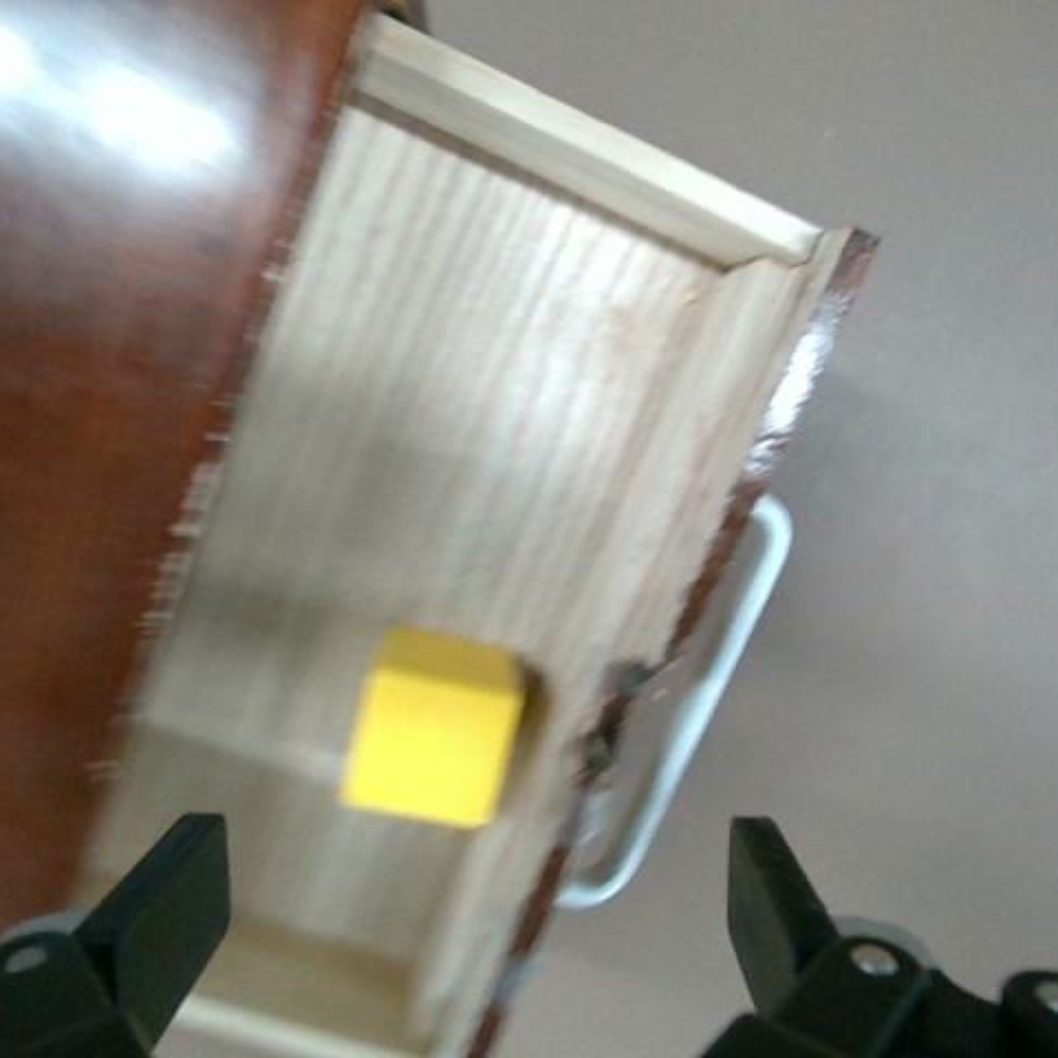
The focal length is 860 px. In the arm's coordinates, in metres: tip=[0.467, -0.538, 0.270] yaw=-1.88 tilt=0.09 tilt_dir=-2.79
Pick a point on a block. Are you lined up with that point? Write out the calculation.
Block: at (435, 726)
Going straight down, the gripper lands at: (480, 645)
Offset right in the image ≈ -0.015 m
Offset up in the image ≈ -0.021 m
Image right, in the arm's axes = (cos(yaw), sin(yaw)) = (cos(-1.88), sin(-1.88)) = (-0.304, -0.953)
Image up, in the arm's axes = (-sin(yaw), cos(yaw)) = (0.953, -0.304)
Move = offset right × image right + offset up × image up = -0.015 × (-0.304, -0.953) + (-0.021) × (0.953, -0.304) = (-0.015, 0.021) m
Goal = tip + move = (0.467, -0.538) + (-0.015, 0.021) = (0.452, -0.517) m
Distance to move = √((-0.015)² + 0.021²) = 0.026 m
Lined up (within 0.02 m)? 0.026 ≥ 0.02, so no
